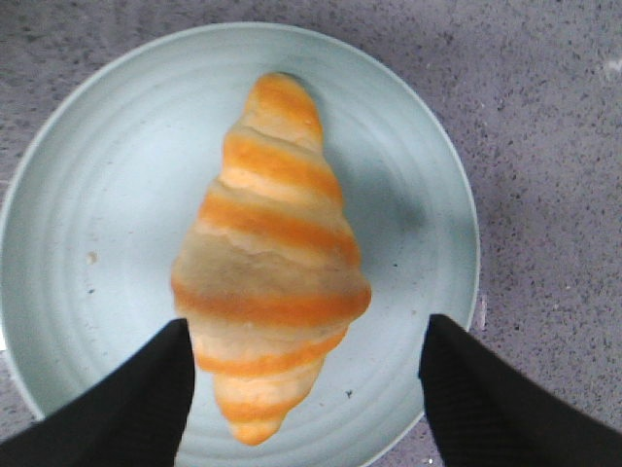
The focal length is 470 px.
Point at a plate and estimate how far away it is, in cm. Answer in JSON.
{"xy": [113, 175], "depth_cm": 20.1}
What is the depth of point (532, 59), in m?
0.264
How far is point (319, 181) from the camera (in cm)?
19.4
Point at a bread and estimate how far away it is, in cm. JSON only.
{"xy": [270, 287], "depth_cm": 17.6}
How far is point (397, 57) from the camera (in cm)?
24.0
